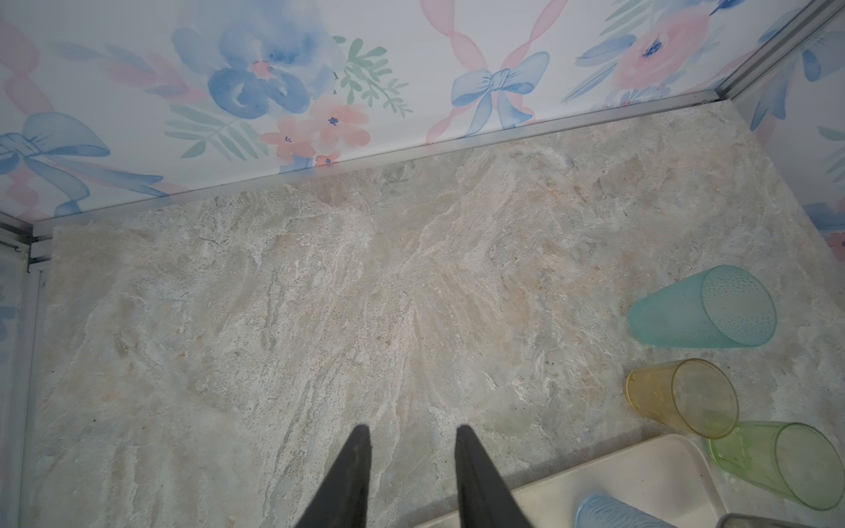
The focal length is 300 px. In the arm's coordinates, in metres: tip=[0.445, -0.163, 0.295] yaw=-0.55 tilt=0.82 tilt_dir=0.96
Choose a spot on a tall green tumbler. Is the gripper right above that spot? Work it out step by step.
Tall green tumbler: at (714, 310)
Spot straight below the gripper: (401, 397)
Error right in the picture ≈ 0.318 m
Error up in the picture ≈ 0.080 m
Picture right, in the arm's axes = (cos(yaw), sin(yaw)) = (cos(-0.55), sin(-0.55)) = (0.853, -0.523)
Picture up, in the arm's axes = (-sin(yaw), cos(yaw)) = (0.523, 0.853)
Move = error right · picture right + error up · picture up = 0.318 · (0.853, -0.523) + 0.080 · (0.523, 0.853) = (0.313, -0.098) m
New position = tip + move = (0.445, -0.163) + (0.313, -0.098) = (0.758, -0.261) m
Distance to move = √(0.313² + (-0.098)²) = 0.328 m
Lined up (within 0.02 m)? 0.328 ≥ 0.02, so no
